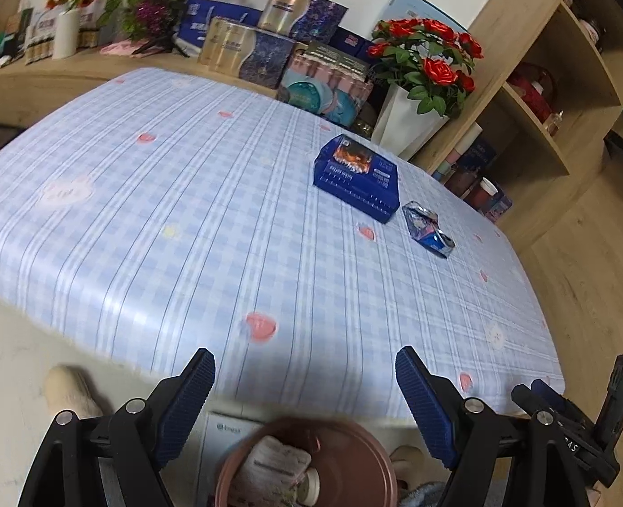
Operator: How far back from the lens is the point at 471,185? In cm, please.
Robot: ~75.6 cm
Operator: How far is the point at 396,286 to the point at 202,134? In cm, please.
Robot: ~33.3 cm
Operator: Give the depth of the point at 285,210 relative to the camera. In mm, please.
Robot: ~314 mm
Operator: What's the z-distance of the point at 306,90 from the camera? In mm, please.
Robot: ~563 mm
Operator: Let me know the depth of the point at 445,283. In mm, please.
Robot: ~375 mm
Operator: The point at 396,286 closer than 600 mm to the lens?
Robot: yes
